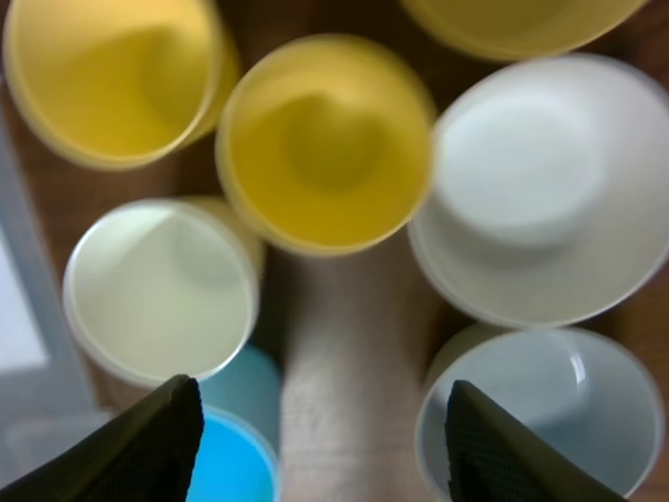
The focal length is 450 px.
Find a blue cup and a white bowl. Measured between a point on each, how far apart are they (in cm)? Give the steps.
Blue cup: pixel (236, 465), depth: about 23.9 cm
White bowl: pixel (549, 223), depth: about 24.3 cm
Difference across the image: about 21.1 cm
Depth difference = 24.3 - 23.9 = 0.4 cm
Total distance = sqrt(difference across the image^2 + depth difference^2) = sqrt(21.1^2 + 0.4^2) = 21.1 cm
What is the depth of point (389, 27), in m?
0.226
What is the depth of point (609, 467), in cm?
23.8
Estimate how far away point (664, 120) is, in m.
0.185
